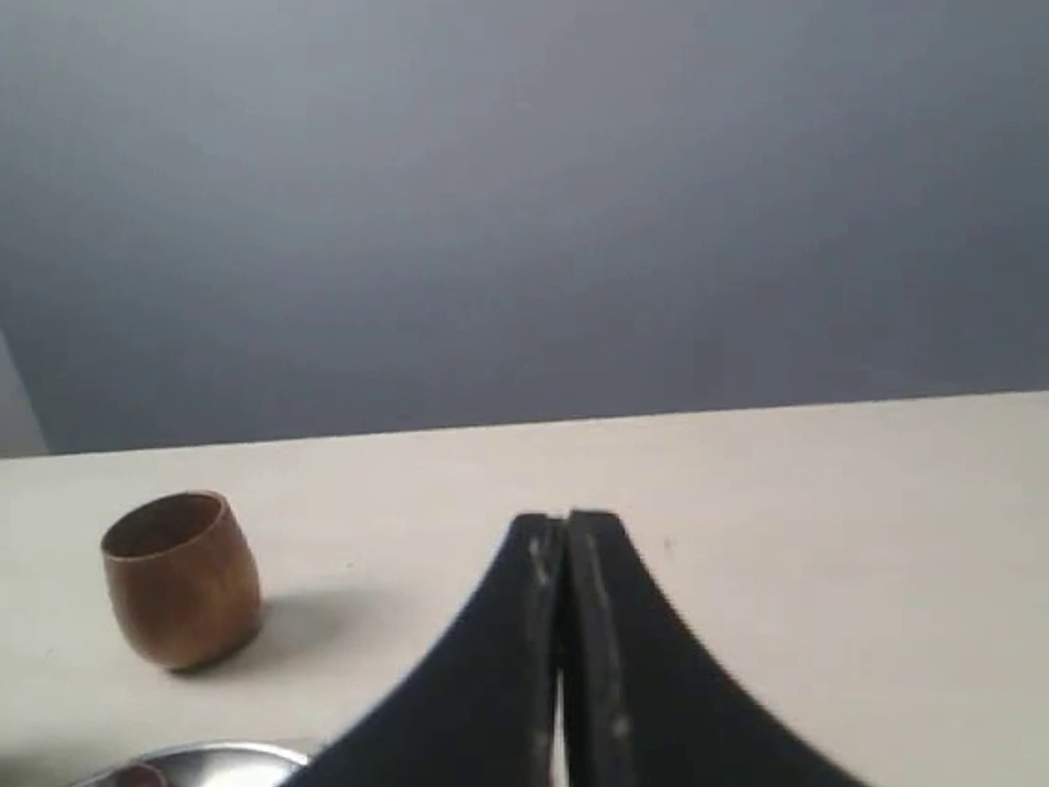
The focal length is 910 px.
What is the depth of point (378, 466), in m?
0.709
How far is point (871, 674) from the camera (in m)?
0.425
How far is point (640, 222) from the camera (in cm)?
85.7
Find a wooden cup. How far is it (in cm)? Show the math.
Location: (179, 566)
Opposite edges: (155, 500), (209, 661)
Apparent size = sqrt((209 - 155)**2 + (661 - 500)**2) = 170 px
Real size ~ 9.5 cm
Depth = focal length * real size / apparent size = 910 * 9.5 / 170 = 50.9 cm
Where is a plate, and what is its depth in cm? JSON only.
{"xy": [216, 778], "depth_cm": 41.2}
